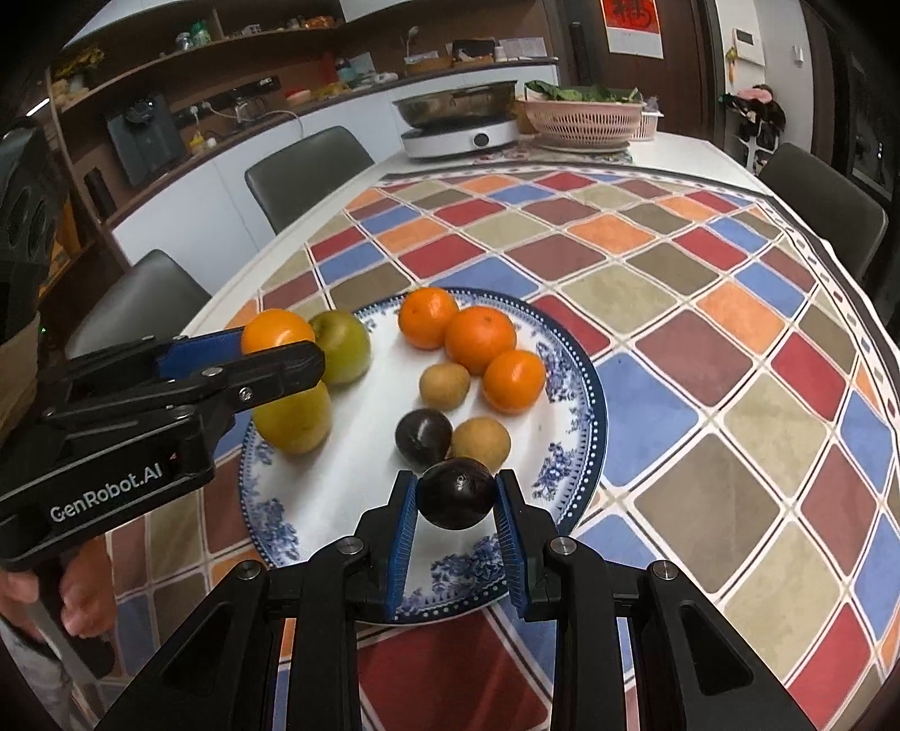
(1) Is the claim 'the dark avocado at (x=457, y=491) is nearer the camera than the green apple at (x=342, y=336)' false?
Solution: no
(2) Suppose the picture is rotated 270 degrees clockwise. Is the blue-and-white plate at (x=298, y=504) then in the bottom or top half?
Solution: bottom
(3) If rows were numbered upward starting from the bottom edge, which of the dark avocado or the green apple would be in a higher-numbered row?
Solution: the green apple
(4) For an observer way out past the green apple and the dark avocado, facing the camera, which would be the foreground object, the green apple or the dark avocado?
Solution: the green apple
